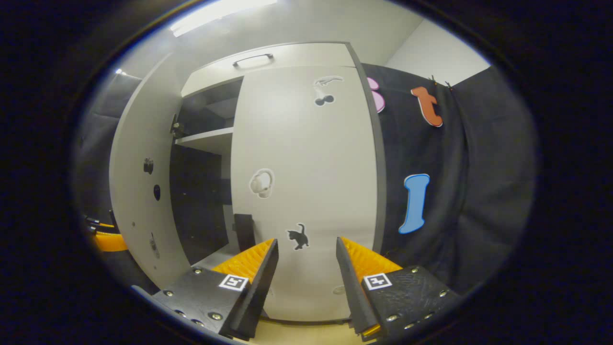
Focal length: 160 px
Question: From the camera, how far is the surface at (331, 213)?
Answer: 24.3 centimetres.

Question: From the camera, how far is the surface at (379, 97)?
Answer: 51.6 centimetres.

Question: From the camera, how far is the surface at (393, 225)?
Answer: 52.3 centimetres.

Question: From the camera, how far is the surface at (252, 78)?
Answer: 25.8 centimetres.

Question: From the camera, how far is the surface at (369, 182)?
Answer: 24.2 centimetres.

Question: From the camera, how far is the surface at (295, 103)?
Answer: 25.0 centimetres.

